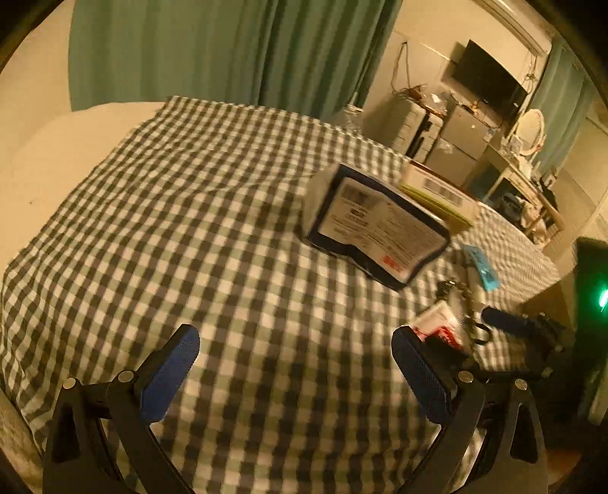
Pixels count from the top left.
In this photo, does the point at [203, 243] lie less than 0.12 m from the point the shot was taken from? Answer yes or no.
No.
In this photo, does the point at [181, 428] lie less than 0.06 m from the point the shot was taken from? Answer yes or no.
No.
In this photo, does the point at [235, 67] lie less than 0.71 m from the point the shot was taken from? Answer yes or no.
No.
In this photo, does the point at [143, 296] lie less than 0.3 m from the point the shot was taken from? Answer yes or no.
Yes.
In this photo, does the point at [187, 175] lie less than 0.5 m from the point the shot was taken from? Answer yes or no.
Yes.
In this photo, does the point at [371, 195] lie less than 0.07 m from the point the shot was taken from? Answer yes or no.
No.
